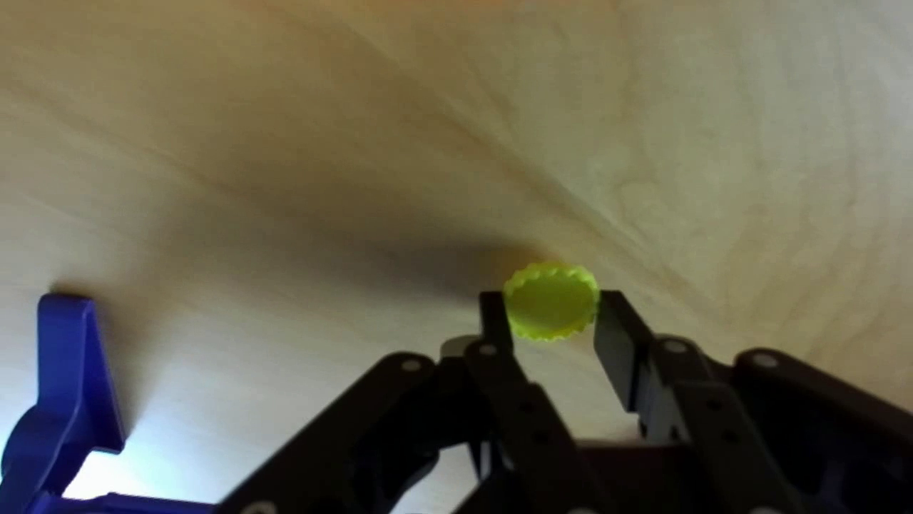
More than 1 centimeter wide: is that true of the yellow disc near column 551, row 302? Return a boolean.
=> true
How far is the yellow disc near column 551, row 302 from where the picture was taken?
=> 16 centimeters
